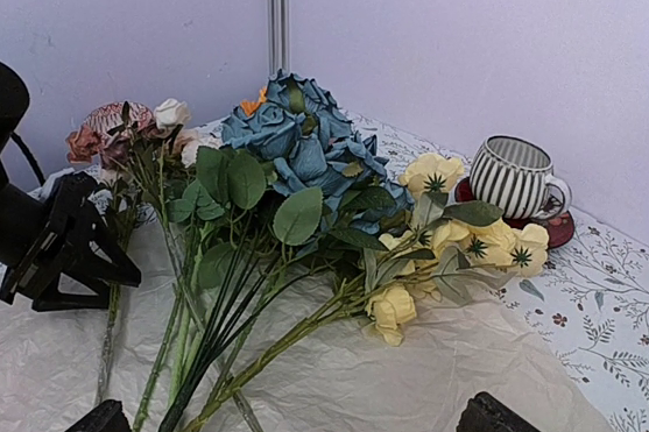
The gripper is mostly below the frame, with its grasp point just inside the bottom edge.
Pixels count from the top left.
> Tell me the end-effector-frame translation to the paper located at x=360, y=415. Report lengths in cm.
4.7 to the right, 13.8 down, 10.6 forward
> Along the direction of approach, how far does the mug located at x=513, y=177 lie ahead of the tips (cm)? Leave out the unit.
30.0
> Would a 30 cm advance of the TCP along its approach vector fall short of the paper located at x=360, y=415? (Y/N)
N
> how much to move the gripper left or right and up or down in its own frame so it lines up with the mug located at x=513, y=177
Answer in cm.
23.8 to the right, 3.0 down
